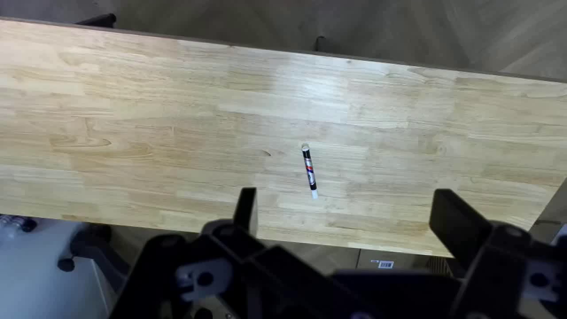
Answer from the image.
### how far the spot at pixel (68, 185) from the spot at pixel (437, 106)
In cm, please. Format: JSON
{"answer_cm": 90.0}

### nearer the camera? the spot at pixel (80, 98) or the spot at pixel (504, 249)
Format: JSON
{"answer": "spot at pixel (504, 249)"}

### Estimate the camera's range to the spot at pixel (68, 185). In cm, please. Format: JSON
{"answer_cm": 82.9}

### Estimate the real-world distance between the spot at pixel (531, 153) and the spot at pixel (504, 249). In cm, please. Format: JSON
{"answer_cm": 80.0}

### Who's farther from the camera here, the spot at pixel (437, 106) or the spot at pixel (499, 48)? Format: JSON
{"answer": "spot at pixel (499, 48)"}

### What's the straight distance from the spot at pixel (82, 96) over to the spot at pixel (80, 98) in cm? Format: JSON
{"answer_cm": 0.7}

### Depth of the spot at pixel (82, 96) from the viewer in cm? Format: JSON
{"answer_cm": 69.5}

